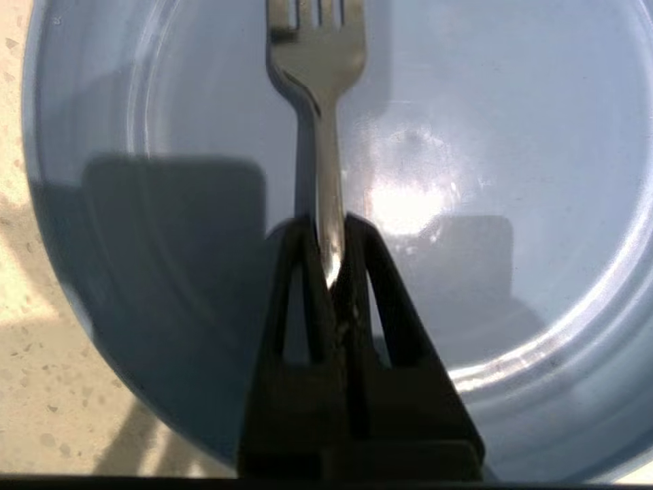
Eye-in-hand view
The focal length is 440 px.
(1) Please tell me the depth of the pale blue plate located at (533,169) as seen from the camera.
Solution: 5.2 inches, roughly.
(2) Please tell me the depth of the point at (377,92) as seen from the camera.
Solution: 5.0 inches, roughly.
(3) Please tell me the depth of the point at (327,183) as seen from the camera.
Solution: 4.8 inches, roughly.
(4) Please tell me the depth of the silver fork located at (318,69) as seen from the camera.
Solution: 4.8 inches, roughly.
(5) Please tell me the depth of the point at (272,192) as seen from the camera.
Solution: 5.1 inches, roughly.
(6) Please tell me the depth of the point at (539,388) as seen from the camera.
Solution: 5.1 inches, roughly.
